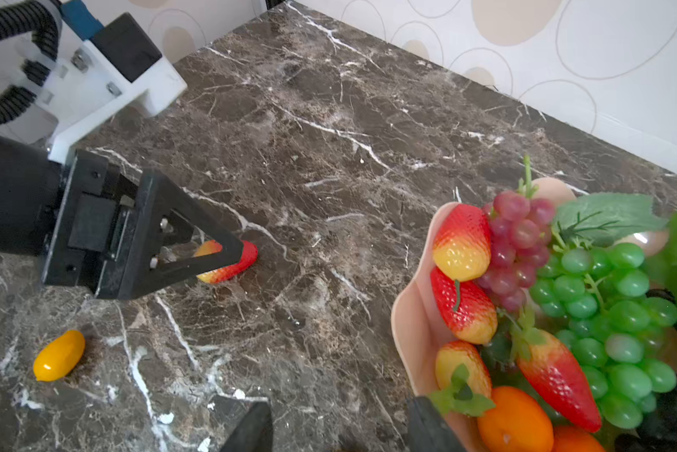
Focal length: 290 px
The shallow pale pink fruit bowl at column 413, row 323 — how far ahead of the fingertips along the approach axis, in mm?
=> 98
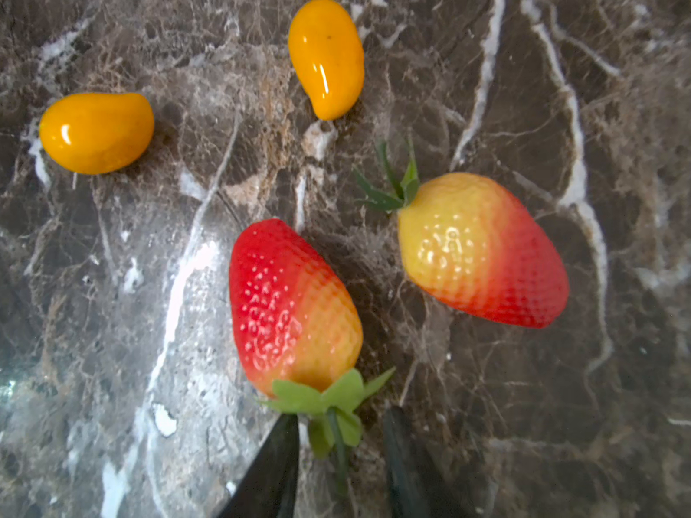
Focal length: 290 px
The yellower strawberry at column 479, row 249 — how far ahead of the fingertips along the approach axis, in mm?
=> 13
